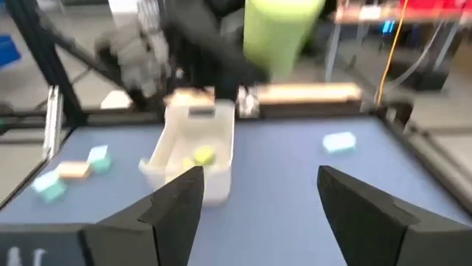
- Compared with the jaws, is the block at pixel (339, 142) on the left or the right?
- With the gripper as reference, the block at pixel (339, 142) sits to the right.
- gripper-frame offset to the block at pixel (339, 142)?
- Using the gripper's own axes, the move from the fingertips to the block at pixel (339, 142) is 0.193m right, 0.127m down and 0.342m forward.
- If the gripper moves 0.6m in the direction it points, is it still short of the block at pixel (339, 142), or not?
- No.
